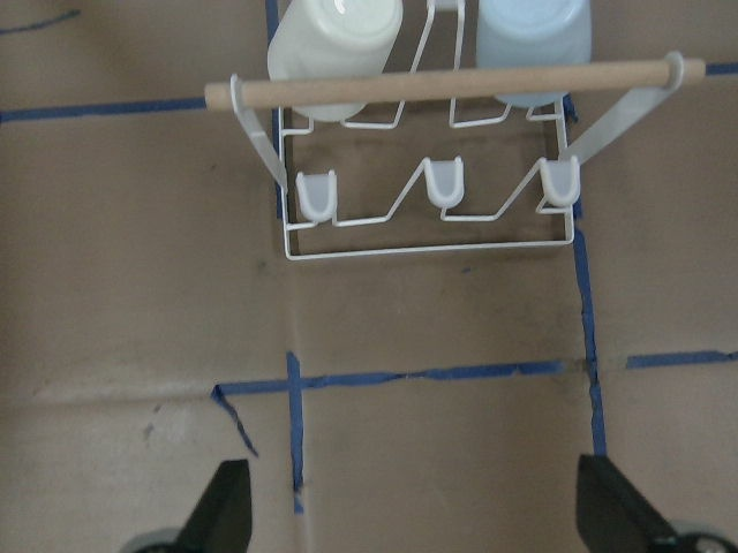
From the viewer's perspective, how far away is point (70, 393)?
43.0cm

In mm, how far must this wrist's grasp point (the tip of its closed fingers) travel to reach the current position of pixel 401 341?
272

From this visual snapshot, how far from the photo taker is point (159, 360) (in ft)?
1.42

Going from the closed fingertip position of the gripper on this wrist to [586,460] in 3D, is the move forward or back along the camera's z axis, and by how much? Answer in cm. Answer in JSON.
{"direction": "back", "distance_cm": 2.0}

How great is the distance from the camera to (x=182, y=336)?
0.43 meters

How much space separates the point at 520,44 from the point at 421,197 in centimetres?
15.9

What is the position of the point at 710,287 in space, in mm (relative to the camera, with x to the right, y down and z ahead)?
(275, 9, 434)

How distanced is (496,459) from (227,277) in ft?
0.85

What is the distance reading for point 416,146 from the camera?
1.454ft

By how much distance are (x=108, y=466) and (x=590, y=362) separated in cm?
39.4

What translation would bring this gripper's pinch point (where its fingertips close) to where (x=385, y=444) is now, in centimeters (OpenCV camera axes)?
(0.0, 7.6, 26.6)

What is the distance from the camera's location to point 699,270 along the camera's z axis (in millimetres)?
435

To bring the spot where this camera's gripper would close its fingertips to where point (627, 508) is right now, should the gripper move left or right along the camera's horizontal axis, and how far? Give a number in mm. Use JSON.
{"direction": "right", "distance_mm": 44}

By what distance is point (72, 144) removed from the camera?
0.44m

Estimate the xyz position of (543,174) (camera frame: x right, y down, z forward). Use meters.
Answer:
(0.109, -0.065, 0.339)

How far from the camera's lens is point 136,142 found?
17.48 inches

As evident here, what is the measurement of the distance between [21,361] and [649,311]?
509 mm

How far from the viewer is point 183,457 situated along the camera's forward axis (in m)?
0.43

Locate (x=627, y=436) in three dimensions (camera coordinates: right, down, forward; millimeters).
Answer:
(204, 127, 426)

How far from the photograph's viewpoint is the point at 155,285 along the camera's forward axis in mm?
436

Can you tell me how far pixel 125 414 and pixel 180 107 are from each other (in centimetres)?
25.5

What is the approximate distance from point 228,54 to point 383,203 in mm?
181
